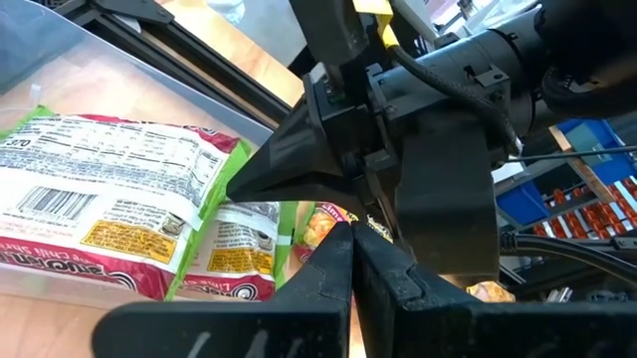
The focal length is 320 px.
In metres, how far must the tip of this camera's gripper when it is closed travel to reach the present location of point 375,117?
0.062

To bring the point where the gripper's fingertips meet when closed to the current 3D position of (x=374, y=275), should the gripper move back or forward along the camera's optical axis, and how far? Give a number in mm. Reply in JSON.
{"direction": "back", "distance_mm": 37}

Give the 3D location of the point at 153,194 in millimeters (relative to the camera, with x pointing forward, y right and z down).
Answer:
(169, -88, 6)

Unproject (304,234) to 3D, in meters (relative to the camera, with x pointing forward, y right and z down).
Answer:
(0.314, -0.016, 0.050)

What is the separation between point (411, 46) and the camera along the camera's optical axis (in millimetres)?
696

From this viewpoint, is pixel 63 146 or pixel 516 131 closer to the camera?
pixel 516 131

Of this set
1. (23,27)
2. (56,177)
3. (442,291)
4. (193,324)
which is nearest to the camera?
(193,324)

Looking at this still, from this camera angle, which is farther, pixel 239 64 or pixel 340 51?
pixel 239 64

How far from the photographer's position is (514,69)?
0.138 meters

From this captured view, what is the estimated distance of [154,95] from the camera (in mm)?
300

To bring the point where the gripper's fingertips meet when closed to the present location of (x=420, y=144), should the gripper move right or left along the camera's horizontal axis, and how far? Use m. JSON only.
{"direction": "right", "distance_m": 0.032}

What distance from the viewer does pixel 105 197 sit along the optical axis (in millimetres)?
164

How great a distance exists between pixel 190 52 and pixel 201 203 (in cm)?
23.6

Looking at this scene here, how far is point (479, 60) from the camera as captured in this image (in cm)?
14.2

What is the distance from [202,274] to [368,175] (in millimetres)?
105

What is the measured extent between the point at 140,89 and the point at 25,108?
88mm

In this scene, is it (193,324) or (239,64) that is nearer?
(193,324)

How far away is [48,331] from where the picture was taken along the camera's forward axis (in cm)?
17.6

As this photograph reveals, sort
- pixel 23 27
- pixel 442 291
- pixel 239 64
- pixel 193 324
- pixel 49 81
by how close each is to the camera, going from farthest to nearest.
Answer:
pixel 239 64, pixel 49 81, pixel 23 27, pixel 442 291, pixel 193 324

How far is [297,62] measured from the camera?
1.229 meters

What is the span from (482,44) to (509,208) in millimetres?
2630

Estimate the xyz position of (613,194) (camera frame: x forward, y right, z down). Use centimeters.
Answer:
(222.2, 203.8, 8.2)

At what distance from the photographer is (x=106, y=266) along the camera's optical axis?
145mm

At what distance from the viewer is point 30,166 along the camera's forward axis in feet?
0.568

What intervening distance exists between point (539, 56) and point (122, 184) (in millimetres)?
210

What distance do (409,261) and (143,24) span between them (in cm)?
35.8

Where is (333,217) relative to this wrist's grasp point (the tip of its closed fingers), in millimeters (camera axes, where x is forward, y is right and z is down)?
(233, 4, 18)
